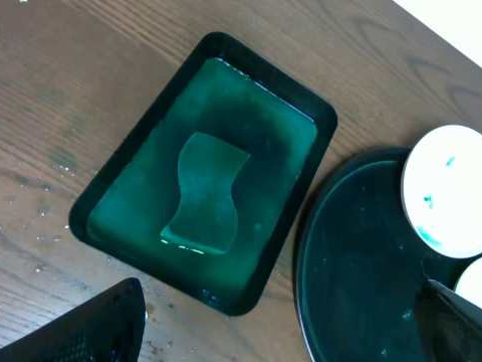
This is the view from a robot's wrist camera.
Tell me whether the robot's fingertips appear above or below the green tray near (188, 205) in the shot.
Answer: below
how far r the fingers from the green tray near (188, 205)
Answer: 265 mm
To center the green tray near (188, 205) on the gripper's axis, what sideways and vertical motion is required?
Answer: left by 96 mm, then down by 101 mm
